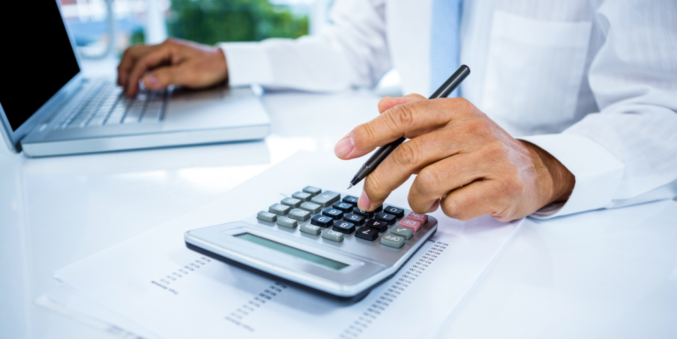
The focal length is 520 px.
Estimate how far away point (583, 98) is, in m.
0.545
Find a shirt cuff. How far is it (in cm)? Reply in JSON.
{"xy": [584, 170], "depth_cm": 37.9}
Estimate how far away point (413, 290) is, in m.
0.280
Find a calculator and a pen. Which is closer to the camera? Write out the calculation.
Calculator: pixel (320, 243), depth ≈ 30.4 cm
Pen: pixel (396, 143), depth ≈ 35.5 cm
Compare the depths: 30.4 < 35.5
Closer: calculator
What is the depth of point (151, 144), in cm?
49.1
